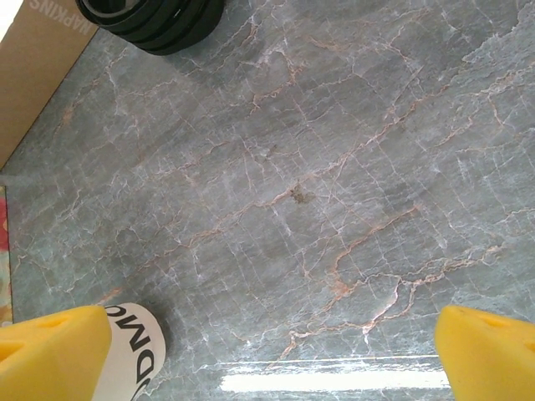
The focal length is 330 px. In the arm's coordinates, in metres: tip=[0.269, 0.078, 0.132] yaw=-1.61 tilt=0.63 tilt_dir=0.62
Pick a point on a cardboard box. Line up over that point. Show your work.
Cardboard box: at (48, 32)
Where the gripper would land: (350, 259)
Offset right in the picture: about -0.232 m
Offset up in the picture: about 0.175 m
Picture right, in the arm's axes = (cos(yaw), sin(yaw)) = (cos(-1.61), sin(-1.61)) = (-0.039, -0.999)
Picture up, in the arm's axes = (-sin(yaw), cos(yaw)) = (0.999, -0.039)
Move = offset right * picture right + offset up * picture up = -0.232 * (-0.039, -0.999) + 0.175 * (0.999, -0.039) = (0.184, 0.225) m
Goal = tip + move = (0.269, 0.078) + (0.184, 0.225) = (0.453, 0.303) m
Length of the move = sqrt(0.184^2 + 0.225^2) = 0.291 m
Lined up before moving (within 0.02 m)? 0.291 >= 0.02, so no
